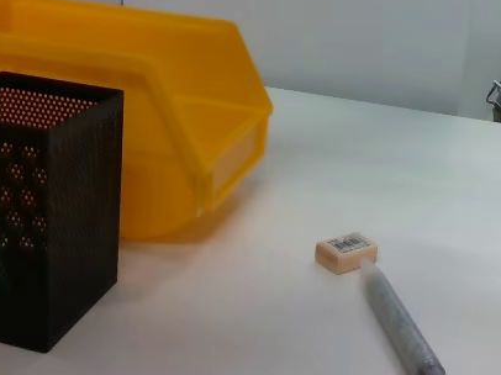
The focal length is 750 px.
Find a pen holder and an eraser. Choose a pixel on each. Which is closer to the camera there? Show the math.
Pen holder: at (16, 172), depth ≈ 33.1 cm
Eraser: at (341, 254), depth ≈ 44.5 cm
Depths: 33.1 < 44.5
Answer: pen holder
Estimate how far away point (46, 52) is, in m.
0.43
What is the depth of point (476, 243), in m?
0.51
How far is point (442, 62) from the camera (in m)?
0.85
